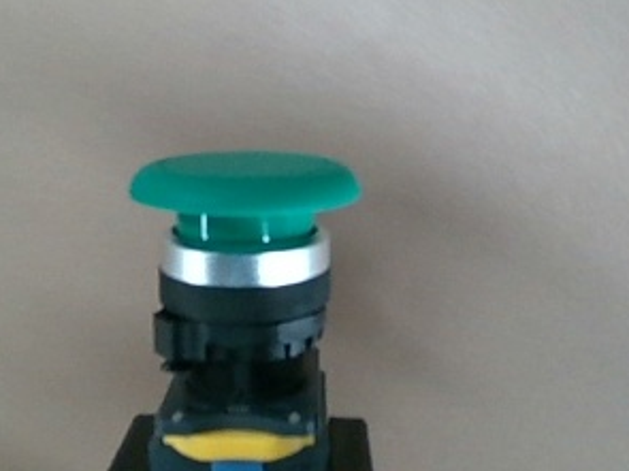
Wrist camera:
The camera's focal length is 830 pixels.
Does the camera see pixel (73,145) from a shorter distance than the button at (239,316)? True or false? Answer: False
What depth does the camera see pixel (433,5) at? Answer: 0.26 metres
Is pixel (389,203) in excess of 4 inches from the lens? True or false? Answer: True
